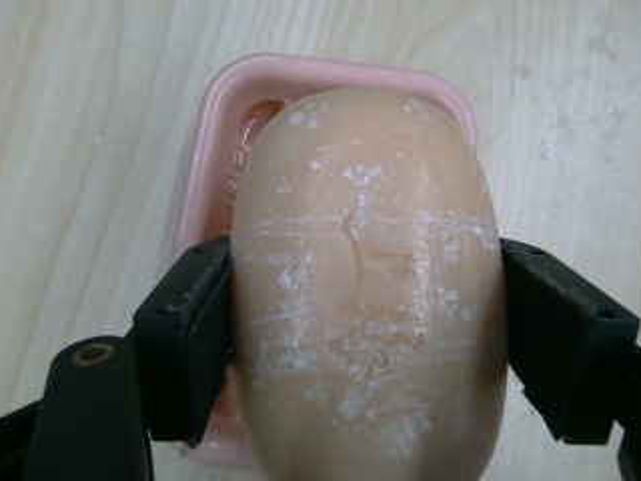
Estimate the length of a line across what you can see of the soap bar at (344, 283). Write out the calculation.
Actual size ≈ 5.1 cm
Edges: (233, 286), (501, 281)
Size in pixels = √((501 − 233)² + (286 − 281)²) = 268 px
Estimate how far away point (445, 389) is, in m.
0.073
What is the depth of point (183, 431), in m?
0.070
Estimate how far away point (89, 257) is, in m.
0.161
